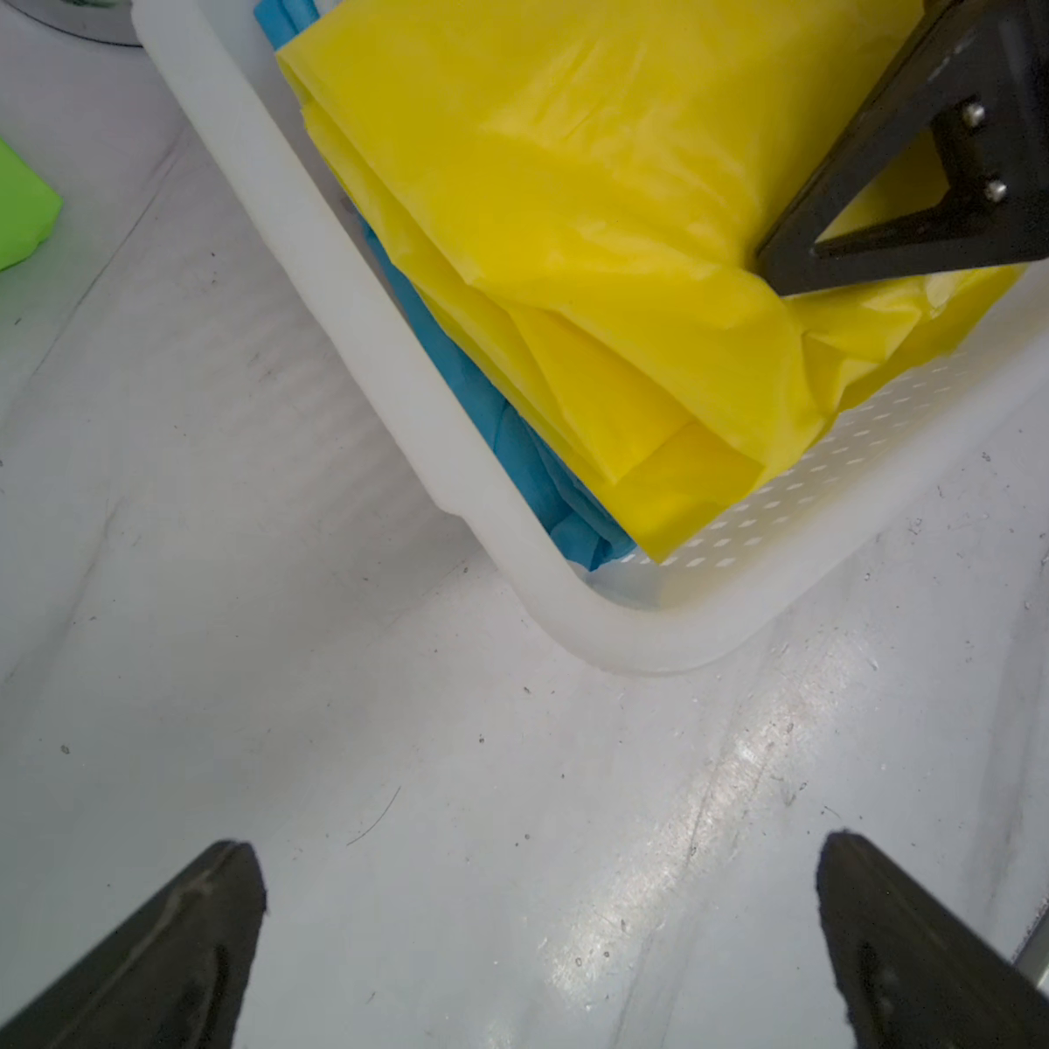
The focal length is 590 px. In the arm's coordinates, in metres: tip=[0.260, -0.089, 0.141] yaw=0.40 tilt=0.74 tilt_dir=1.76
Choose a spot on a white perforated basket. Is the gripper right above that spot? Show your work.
White perforated basket: at (345, 301)
Going straight down, the gripper lands at: (450, 763)
Gap right in the image ≈ -0.035 m
Gap up in the image ≈ 0.107 m
Image right, in the arm's axes = (cos(yaw), sin(yaw)) = (cos(0.40), sin(0.40)) = (0.921, 0.389)
Image up, in the arm's axes = (-sin(yaw), cos(yaw)) = (-0.389, 0.921)
Move = gap right × image right + gap up × image up = -0.035 × (0.921, 0.389) + 0.107 × (-0.389, 0.921) = (-0.074, 0.085) m
Target = tip + move = (0.260, -0.089) + (-0.074, 0.085) = (0.186, -0.004) m
Length of the move = √((-0.074)² + 0.085²) = 0.113 m
Lined up (within 0.02 m)? 0.113 ≥ 0.02, so no
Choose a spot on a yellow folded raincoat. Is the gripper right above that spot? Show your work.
Yellow folded raincoat: at (562, 183)
Going straight down, the gripper lands at: (450, 763)
Gap right in the image ≈ 0.016 m
Gap up in the image ≈ 0.140 m
Image right, in the arm's axes = (cos(yaw), sin(yaw)) = (cos(0.40), sin(0.40)) = (0.921, 0.389)
Image up, in the arm's axes = (-sin(yaw), cos(yaw)) = (-0.389, 0.921)
Move = gap right × image right + gap up × image up = 0.016 × (0.921, 0.389) + 0.140 × (-0.389, 0.921) = (-0.040, 0.135) m
Target = tip + move = (0.260, -0.089) + (-0.040, 0.135) = (0.220, 0.046) m
Length of the move = √((-0.040)² + 0.135²) = 0.141 m
Lined up (within 0.02 m)? 0.141 ≥ 0.02, so no
